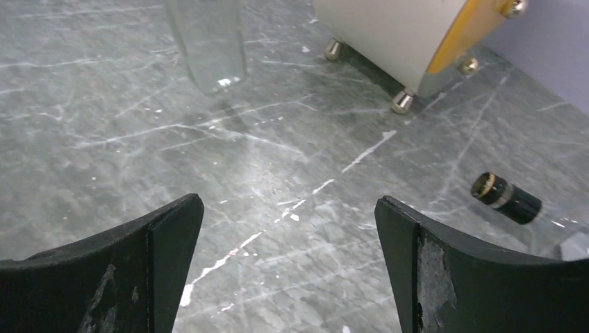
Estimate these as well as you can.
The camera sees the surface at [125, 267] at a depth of 0.085 m.
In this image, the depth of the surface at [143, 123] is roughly 0.344 m.
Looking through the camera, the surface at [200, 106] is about 0.366 m away.
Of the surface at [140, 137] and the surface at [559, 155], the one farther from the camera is the surface at [559, 155].
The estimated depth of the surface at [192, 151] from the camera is 0.333 m.
